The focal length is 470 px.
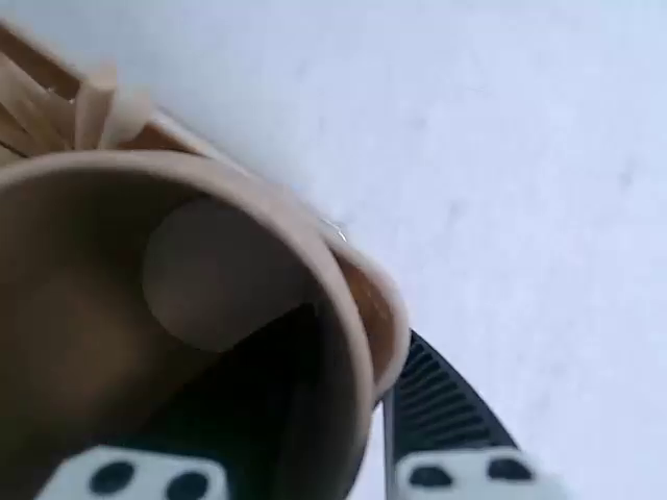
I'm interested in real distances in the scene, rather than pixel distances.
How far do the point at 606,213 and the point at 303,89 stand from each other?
0.170m

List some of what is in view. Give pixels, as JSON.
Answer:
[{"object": "cup", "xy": [189, 271]}]

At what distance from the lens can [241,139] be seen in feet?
0.804

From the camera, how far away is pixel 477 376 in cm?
27.0

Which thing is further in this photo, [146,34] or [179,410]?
[146,34]

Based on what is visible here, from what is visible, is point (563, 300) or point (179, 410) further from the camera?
point (563, 300)

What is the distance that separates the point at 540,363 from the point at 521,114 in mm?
138

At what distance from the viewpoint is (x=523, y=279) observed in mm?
258

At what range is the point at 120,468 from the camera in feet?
0.240

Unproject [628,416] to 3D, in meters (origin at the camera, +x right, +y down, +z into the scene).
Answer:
(0.176, 0.101, 0.276)

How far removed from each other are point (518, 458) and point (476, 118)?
7.72 inches

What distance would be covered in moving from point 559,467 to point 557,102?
21.1 cm

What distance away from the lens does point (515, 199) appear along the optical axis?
248 mm

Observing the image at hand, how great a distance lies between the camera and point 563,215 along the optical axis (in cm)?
25.0

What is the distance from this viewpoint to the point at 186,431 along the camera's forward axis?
0.085 meters

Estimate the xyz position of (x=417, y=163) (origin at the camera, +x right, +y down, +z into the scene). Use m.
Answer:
(0.046, -0.041, 0.245)

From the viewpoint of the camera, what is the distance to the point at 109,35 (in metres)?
0.237
